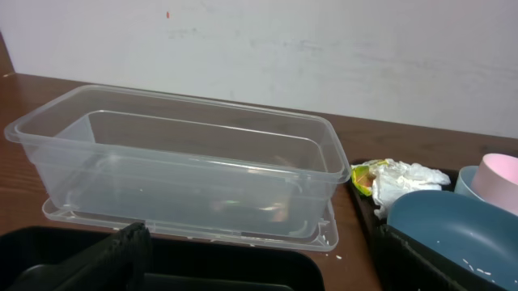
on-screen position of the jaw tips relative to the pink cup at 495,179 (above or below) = below
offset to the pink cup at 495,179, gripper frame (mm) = right 284, then down 102, then forward 195
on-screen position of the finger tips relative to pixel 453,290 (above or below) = above
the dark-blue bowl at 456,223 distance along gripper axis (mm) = 180
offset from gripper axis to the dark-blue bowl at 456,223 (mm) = right 244, then down 158
